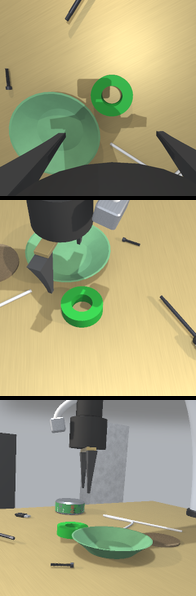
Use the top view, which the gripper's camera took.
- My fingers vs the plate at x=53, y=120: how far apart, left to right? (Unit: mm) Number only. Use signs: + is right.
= -98
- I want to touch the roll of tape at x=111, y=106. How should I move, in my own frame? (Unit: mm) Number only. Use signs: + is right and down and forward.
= 1, -6, 74
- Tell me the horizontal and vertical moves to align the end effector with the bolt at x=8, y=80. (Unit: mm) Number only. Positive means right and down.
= -161, -46
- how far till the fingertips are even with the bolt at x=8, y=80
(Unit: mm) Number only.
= 89
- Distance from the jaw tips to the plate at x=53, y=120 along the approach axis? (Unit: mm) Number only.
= 91
